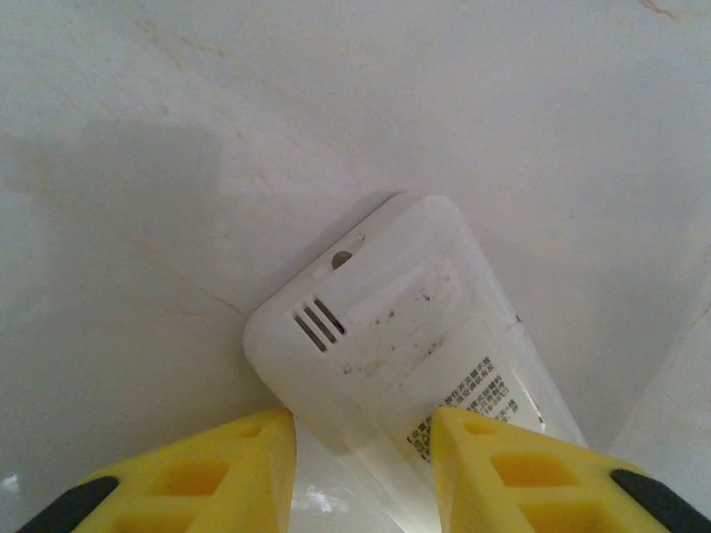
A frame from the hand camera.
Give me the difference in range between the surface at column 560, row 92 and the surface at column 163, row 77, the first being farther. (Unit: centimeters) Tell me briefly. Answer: 4.1 cm more distance.
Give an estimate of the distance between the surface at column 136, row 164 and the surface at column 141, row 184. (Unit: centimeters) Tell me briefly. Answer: 0.3 cm
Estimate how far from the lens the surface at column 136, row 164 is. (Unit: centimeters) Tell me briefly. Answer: Close to 7.6 cm.
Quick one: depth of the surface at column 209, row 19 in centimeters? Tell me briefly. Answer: 7.7 cm or so.
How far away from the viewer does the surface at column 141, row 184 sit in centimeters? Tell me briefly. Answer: Its depth is about 7.7 cm.
